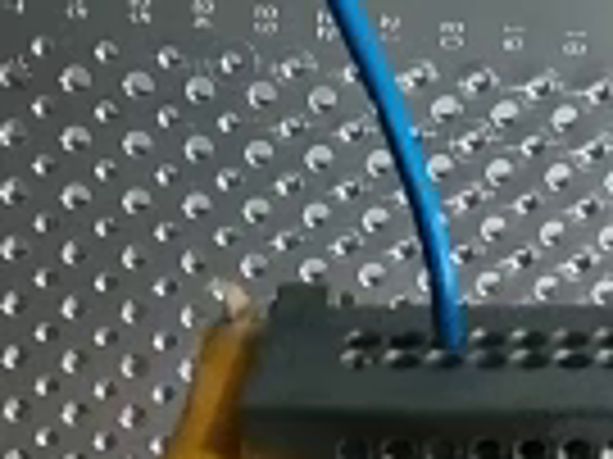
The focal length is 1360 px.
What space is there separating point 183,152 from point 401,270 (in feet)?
0.272

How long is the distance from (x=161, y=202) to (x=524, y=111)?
0.125 m

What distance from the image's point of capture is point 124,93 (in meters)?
0.452

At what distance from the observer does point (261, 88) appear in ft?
1.475

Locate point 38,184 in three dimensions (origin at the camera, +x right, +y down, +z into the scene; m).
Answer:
(-0.088, -0.015, 0.466)

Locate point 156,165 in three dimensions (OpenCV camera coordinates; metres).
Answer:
(-0.049, -0.021, 0.459)

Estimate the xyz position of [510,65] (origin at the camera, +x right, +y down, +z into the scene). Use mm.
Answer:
(66, -53, 436)

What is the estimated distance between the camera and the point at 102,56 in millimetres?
450

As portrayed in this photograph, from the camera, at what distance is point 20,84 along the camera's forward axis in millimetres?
457

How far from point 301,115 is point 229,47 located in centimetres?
3.2

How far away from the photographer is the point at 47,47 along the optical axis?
0.453 m

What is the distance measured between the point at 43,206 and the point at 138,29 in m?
0.070

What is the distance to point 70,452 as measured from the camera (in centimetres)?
50.0

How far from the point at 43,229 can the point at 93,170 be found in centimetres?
2.8

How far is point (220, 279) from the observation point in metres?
0.472

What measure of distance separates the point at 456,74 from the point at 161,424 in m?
0.163

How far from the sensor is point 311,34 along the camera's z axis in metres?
0.439

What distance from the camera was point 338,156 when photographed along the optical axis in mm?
452
